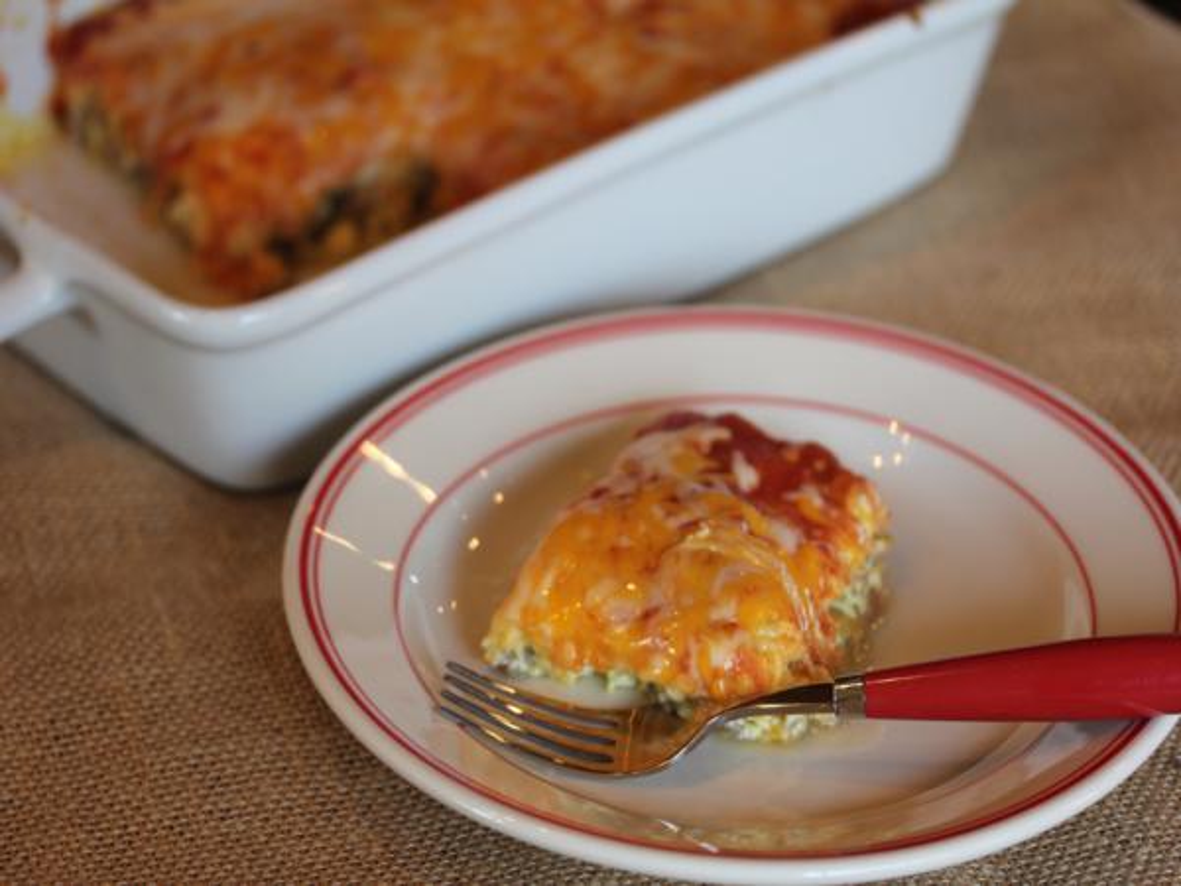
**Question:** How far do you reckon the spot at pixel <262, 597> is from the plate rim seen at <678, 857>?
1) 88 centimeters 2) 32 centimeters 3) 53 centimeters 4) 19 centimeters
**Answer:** 4) 19 centimeters

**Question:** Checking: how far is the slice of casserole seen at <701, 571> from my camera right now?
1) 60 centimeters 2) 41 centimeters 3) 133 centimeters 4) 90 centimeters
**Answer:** 1) 60 centimeters

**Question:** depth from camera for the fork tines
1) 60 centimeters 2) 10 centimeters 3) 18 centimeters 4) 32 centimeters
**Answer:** 1) 60 centimeters

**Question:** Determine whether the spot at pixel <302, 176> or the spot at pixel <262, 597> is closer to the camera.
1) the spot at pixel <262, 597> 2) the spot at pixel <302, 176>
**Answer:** 1) the spot at pixel <262, 597>

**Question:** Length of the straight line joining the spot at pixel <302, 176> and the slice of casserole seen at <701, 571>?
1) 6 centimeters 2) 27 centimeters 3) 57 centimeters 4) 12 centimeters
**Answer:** 2) 27 centimeters

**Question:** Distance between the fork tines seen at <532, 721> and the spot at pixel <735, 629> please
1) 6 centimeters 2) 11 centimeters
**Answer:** 1) 6 centimeters

